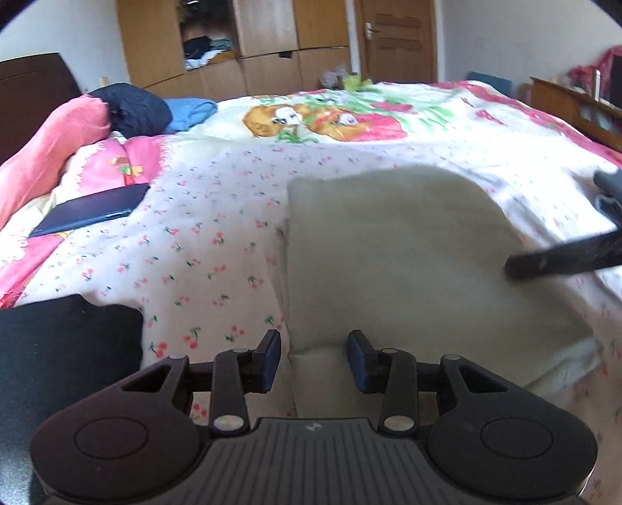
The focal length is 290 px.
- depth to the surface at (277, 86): 182.9 centimetres
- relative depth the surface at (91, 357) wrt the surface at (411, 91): -67.8 centimetres
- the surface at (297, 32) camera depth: 156.6 centimetres
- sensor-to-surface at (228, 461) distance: 4.6 centimetres
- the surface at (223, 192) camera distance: 34.9 centimetres
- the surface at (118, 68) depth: 130.4 centimetres
